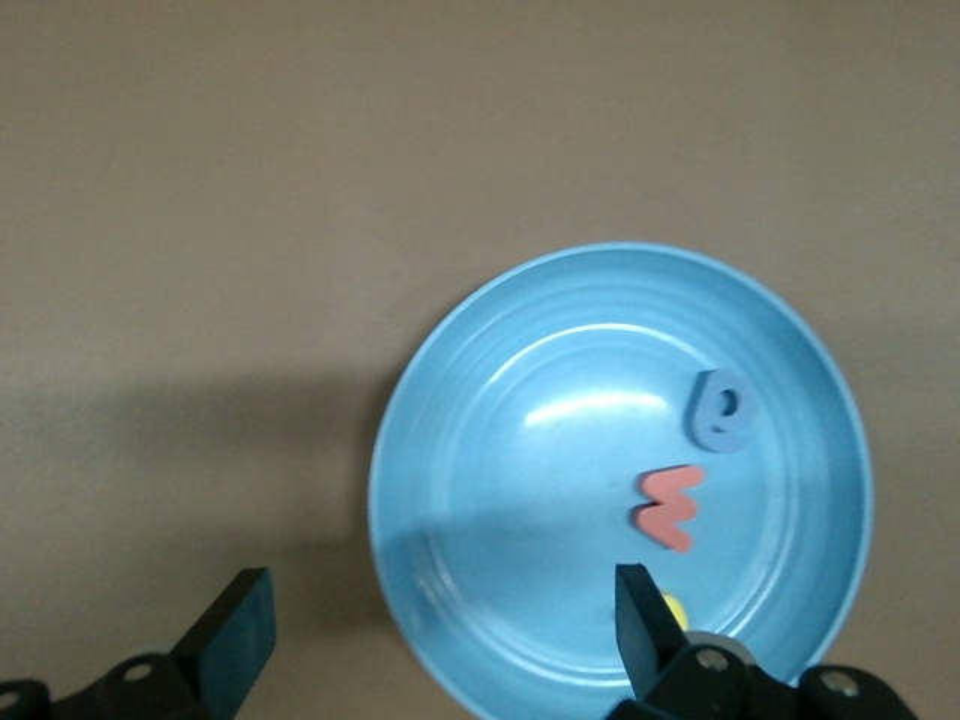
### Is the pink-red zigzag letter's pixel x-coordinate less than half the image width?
No.

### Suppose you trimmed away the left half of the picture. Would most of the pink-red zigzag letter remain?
Yes.

